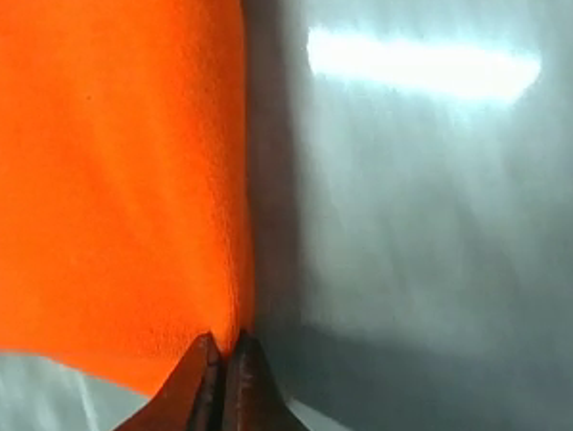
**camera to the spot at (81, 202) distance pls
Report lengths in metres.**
about 0.154 m

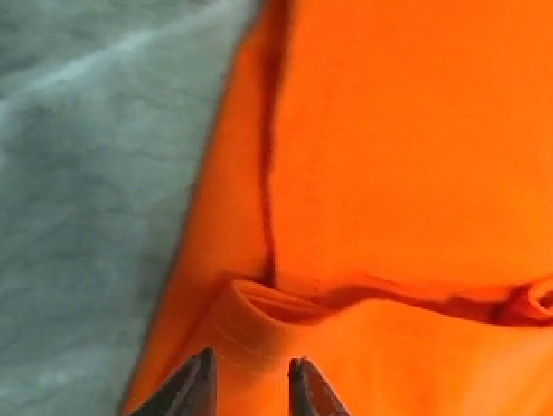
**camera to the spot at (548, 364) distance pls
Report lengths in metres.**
about 0.279 m

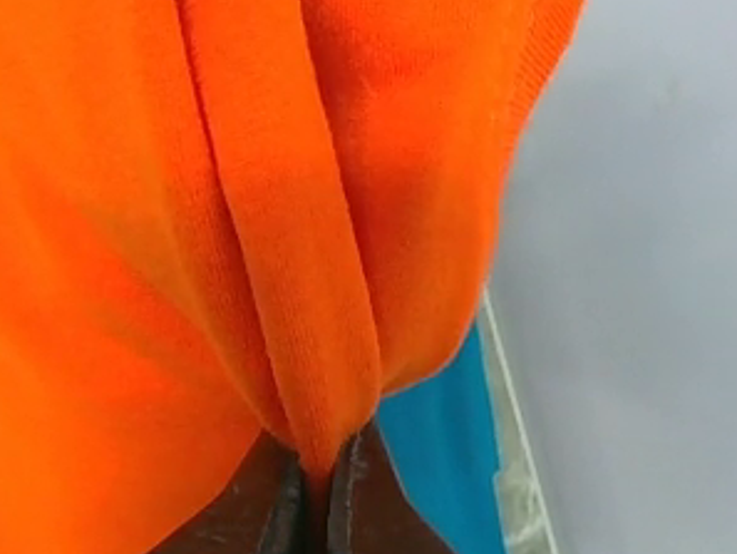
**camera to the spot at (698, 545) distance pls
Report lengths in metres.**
about 0.383 m

